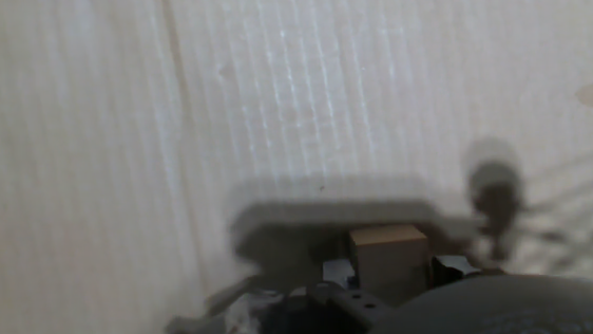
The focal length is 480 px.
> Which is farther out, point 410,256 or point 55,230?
point 55,230
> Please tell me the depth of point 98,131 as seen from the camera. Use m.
0.217 meters
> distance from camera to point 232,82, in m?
0.219 meters
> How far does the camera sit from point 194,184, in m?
0.220 meters
